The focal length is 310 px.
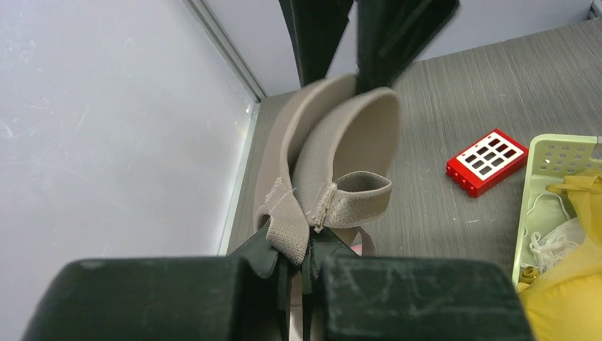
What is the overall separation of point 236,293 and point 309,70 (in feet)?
0.655

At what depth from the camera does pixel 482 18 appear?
601mm

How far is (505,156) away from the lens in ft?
1.495

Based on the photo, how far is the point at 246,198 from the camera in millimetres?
658

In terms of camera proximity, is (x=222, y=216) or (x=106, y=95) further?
(x=222, y=216)

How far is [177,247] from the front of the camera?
1.751ft

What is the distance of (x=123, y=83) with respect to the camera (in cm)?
47.5

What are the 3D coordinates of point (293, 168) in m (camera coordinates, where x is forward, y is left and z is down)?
(0.128, 0.003, -0.002)

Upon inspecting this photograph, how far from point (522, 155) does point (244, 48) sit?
1.989 feet

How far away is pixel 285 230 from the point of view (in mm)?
95

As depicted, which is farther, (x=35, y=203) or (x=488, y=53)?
(x=488, y=53)

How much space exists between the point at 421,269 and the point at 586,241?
45.3 centimetres

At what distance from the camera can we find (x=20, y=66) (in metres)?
0.355

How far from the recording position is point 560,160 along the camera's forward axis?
0.412m

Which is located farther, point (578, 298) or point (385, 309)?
point (578, 298)

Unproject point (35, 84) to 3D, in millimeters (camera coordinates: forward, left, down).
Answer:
(367, 320, -107)

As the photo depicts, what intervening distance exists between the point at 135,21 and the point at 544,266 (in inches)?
27.55
